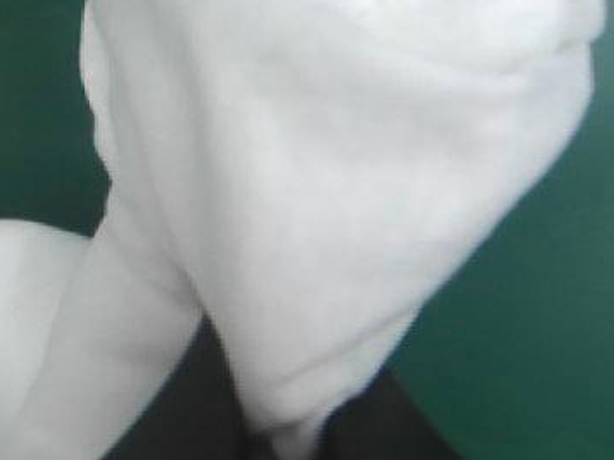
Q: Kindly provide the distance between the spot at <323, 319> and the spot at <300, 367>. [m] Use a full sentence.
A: From the spot at <323, 319> to the spot at <300, 367> it is 0.006m.
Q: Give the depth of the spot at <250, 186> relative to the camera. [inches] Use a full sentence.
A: From the lens, the spot at <250, 186> is about 3.5in away.
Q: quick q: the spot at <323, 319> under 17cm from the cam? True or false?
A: true
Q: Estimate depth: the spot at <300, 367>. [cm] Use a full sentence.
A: The spot at <300, 367> lies at roughly 9.1cm from the camera.
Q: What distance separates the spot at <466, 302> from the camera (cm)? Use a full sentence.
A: The camera sees the spot at <466, 302> at a depth of 17.4cm.
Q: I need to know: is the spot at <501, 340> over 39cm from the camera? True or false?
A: false
